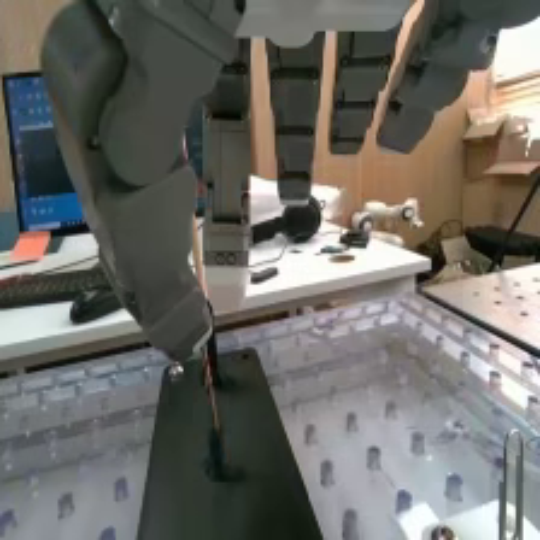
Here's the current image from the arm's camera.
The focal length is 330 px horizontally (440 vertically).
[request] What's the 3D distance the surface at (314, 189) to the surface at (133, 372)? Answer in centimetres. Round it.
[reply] It's about 91 cm.
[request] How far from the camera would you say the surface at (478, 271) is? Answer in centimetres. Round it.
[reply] It's 223 cm away.
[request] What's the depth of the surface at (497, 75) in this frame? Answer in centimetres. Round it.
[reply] That's 296 cm.
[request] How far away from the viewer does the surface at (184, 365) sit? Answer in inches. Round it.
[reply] Around 10 in.
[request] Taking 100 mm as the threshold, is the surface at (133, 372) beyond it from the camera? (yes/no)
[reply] yes
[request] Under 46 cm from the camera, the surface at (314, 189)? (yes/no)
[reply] no
